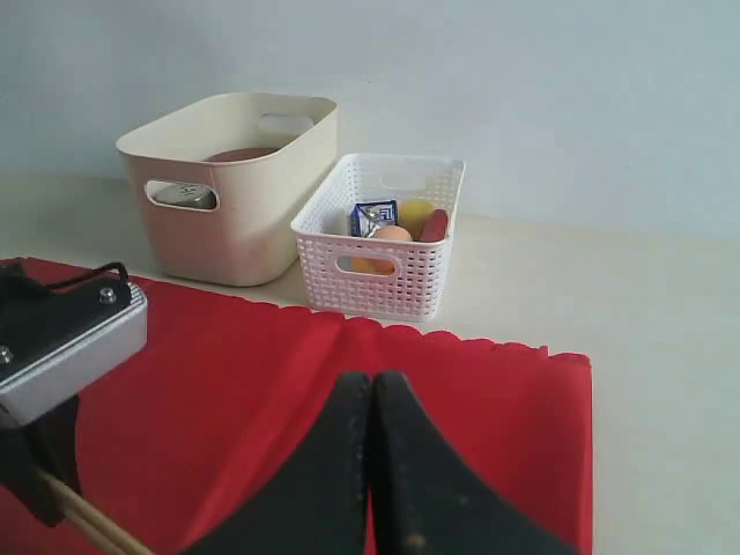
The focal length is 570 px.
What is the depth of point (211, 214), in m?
0.546
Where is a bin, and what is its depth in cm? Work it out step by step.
Position in the image: (232, 219)
Endpoints: (132, 189), (313, 189)
Span in pixels = 313 - 132 = 181 px
True span ~ 18.3 cm
Depth = focal length * true span / span in pixels = 570 * 18.3 / 181 = 57.6 cm
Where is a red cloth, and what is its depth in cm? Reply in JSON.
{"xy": [463, 405], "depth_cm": 43.5}
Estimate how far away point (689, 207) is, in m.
0.649
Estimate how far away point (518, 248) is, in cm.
65.6
